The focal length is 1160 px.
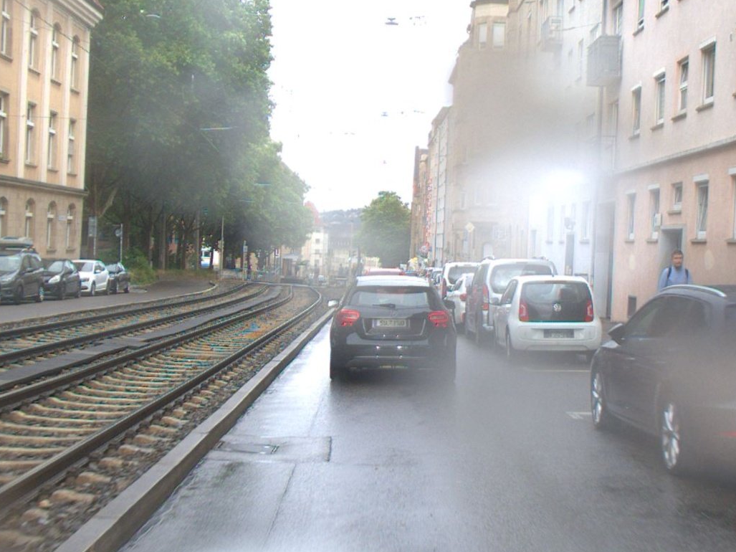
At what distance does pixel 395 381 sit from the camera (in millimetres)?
15834

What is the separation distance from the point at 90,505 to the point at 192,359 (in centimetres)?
1227

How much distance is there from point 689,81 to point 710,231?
397 cm

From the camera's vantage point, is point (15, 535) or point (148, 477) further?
point (148, 477)

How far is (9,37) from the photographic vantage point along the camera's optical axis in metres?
50.8

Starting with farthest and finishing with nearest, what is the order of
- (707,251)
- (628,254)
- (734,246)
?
(628,254) > (707,251) > (734,246)

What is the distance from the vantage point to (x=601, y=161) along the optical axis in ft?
118

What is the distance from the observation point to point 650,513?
25.1 feet

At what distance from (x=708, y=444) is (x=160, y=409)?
589cm

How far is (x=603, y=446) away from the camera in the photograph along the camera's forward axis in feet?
33.6

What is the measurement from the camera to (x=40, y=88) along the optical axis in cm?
5509

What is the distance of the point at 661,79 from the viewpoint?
1148 inches

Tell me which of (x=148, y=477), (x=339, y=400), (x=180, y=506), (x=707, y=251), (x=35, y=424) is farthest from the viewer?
(x=707, y=251)

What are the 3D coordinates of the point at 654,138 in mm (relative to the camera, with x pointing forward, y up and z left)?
(29078, 3321, -7282)

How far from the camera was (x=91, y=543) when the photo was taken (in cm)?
599

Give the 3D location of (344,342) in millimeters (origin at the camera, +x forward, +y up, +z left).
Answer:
(15419, -836, 315)

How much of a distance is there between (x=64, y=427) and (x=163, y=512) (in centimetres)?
417

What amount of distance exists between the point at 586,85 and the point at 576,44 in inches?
122

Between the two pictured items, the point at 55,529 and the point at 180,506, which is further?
the point at 180,506

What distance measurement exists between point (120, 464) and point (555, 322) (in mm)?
11668

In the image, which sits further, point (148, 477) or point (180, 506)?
point (148, 477)

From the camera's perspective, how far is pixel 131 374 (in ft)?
53.9

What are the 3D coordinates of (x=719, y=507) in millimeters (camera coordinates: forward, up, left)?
(8033, -1545, -2461)
